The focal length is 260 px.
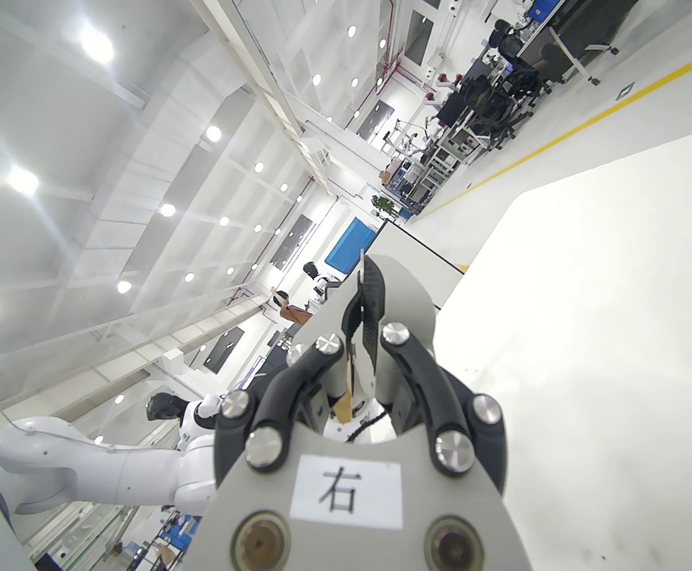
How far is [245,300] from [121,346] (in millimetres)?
2530

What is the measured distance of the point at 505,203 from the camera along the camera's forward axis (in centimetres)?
241.3

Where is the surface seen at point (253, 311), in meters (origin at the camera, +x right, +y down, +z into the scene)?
(-2.159, 0.837, 5.827)

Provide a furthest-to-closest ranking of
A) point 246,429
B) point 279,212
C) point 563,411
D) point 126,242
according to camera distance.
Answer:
point 279,212
point 126,242
point 563,411
point 246,429

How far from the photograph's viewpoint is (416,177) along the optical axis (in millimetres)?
5299

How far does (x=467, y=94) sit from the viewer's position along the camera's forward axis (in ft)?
11.818

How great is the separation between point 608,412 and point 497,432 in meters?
0.196

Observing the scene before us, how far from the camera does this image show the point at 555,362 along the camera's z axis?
0.793 ft

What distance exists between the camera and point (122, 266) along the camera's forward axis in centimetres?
319.9

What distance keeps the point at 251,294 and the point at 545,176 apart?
5.741 metres

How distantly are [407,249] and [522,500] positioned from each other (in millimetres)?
1893

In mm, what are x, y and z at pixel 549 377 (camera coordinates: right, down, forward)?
(190, 97, 239)

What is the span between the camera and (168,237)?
3.626m

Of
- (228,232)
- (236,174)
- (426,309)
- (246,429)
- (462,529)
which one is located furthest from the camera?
(228,232)

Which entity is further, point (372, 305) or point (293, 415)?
point (372, 305)

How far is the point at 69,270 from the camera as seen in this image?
102.43 inches

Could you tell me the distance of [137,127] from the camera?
241.9 cm

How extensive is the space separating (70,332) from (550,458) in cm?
468.0

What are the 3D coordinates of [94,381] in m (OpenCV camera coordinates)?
(-3.569, 1.495, 3.330)

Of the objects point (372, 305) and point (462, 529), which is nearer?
point (462, 529)

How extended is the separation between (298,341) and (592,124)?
269.0 cm

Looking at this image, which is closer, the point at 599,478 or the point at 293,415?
the point at 293,415

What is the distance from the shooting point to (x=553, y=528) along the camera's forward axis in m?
0.159
